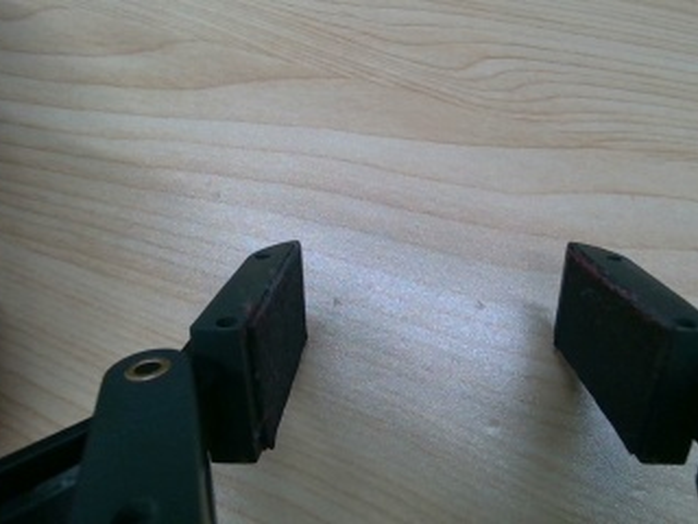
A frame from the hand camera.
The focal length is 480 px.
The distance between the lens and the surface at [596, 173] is 12.9 centimeters.
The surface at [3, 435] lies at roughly 10.8 centimeters from the camera.
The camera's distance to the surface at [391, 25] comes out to 16.5 centimeters.
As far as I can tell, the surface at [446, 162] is 13.4 centimeters from the camera.
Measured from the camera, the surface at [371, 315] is 11.4 centimeters away.
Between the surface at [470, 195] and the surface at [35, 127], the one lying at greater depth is the surface at [35, 127].
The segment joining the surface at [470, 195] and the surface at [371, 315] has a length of 4.4 centimeters.
